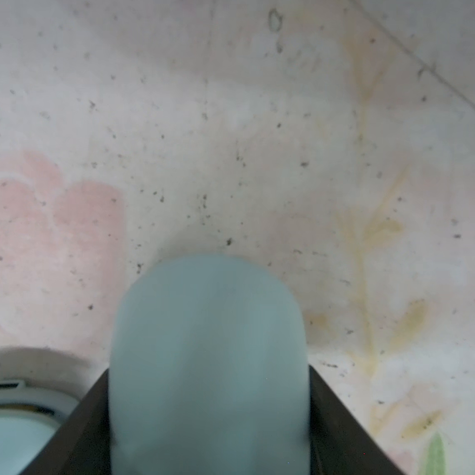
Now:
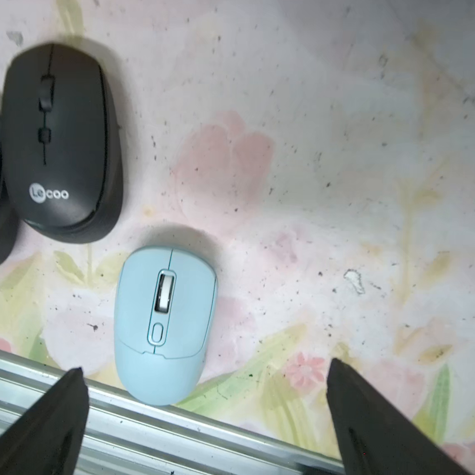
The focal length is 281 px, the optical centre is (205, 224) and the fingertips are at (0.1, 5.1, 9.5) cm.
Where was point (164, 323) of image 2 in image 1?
out of view
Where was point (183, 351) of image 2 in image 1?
out of view
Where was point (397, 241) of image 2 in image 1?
[349, 301]
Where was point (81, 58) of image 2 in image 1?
out of view
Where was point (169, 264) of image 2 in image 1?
out of view
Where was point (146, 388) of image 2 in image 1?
out of view
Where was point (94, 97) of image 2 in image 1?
out of view
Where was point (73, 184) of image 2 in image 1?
out of view
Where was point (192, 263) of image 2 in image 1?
[16, 427]
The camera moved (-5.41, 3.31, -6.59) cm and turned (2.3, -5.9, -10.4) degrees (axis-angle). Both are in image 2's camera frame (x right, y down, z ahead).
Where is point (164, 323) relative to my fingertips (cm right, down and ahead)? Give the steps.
Same point in image 1: out of view, so can't triangulate
Depth ≈ 15.5 cm
Right of the camera ≈ -2.2 cm
Down from the camera ≈ 5.1 cm
Offset = (right, down, depth) − fingertips = (-2.2, 5.1, 15.5) − (0.1, 5.1, 9.5) = (-2.3, 0.0, 6.0) cm
Would closing now pinch that exact spot? no
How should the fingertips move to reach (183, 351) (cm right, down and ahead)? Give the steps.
Same point in image 1: out of view, so can't triangulate
Depth ≈ 15.8 cm
Right of the camera ≈ -1.2 cm
Down from the camera ≈ 6.6 cm
Offset = (right, down, depth) − fingertips = (-1.2, 6.6, 15.8) − (0.1, 5.1, 9.5) = (-1.3, 1.5, 6.3) cm
Would closing now pinch that exact spot? no
